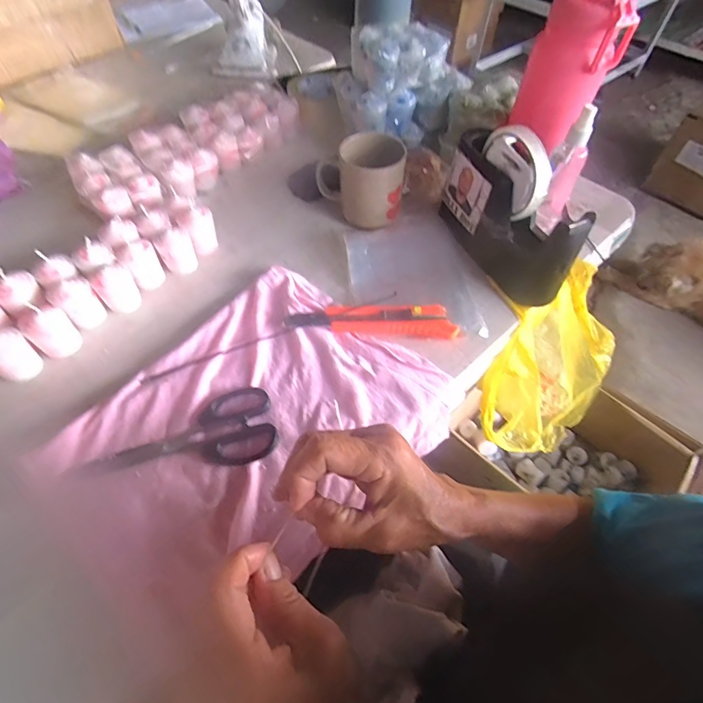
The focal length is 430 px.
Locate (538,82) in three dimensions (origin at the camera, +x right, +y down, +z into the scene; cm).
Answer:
(19.9, -28.7, 45.7)

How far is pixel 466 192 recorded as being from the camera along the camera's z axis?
473 mm

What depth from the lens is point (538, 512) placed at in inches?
12.70

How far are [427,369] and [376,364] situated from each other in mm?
50

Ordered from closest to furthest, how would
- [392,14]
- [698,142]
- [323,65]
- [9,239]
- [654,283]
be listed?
[9,239], [392,14], [323,65], [654,283], [698,142]

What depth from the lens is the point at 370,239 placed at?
1.649ft

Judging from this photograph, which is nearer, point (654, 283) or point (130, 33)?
point (130, 33)

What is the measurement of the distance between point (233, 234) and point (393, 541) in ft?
1.387

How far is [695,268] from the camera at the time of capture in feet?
4.310

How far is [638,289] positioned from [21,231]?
1.588m

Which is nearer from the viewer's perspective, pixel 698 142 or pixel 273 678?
pixel 273 678

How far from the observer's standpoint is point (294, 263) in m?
0.502

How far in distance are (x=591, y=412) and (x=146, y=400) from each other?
796 mm

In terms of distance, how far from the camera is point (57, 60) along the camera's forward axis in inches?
30.56

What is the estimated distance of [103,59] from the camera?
82.9 cm

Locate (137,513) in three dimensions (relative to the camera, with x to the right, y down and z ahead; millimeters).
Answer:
(-166, 125, 332)

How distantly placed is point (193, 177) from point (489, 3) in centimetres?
244.6

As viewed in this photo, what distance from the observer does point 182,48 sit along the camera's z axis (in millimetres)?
856

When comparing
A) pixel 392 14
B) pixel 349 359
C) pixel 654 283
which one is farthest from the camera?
pixel 654 283

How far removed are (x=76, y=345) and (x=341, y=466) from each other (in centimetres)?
33.5

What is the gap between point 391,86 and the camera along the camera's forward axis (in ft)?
1.764

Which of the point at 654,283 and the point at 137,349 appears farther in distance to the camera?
the point at 654,283

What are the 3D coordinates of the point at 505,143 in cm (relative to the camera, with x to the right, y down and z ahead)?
(15.3, -20.6, 42.6)
